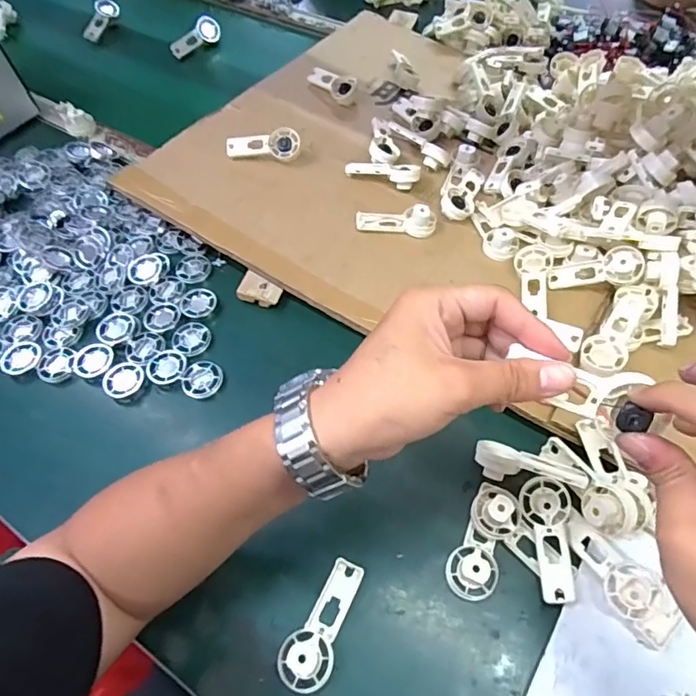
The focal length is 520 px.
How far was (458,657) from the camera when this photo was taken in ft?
1.306

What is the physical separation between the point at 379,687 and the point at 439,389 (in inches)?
10.69

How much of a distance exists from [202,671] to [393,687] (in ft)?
0.475

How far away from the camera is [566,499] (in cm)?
42.6

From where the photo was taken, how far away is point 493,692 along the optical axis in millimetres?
384

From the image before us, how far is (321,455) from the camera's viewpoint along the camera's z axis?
0.266 metres

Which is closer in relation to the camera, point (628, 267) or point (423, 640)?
point (423, 640)

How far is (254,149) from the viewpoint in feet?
2.198

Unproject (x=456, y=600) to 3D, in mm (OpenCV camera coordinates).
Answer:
(86, 199, 416)

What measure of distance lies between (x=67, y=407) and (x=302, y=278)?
26.9 cm

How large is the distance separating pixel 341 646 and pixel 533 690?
0.143 metres

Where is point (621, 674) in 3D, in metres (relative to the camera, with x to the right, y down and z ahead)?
(0.200, 0.238, 0.381)

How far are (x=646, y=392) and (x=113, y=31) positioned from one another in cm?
115.4

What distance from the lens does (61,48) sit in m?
0.989

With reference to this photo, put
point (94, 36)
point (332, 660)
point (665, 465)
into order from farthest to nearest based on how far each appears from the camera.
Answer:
point (94, 36)
point (332, 660)
point (665, 465)

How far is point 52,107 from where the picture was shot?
82.8 centimetres

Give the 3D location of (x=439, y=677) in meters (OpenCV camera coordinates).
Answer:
(0.068, 0.244, 0.393)

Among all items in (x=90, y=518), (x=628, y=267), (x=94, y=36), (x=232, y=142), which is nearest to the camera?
(x=90, y=518)

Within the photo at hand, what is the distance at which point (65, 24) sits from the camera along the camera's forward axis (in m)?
1.056

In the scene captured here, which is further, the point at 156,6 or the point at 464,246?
the point at 156,6

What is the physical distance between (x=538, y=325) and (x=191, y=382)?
36.4 centimetres

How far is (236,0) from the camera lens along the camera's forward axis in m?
1.053
